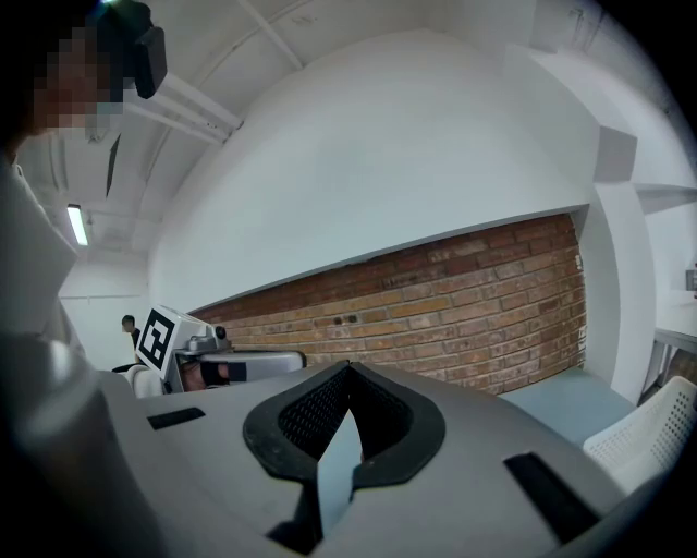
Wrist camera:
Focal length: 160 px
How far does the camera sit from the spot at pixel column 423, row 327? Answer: 59.6 centimeters
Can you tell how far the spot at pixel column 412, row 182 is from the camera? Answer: 47.2 centimeters
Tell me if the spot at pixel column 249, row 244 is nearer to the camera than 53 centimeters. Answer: no
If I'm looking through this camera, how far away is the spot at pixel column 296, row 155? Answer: 63.9 centimeters
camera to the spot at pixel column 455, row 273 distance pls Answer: 55.3 centimeters
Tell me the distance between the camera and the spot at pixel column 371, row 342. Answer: 67.0 centimeters
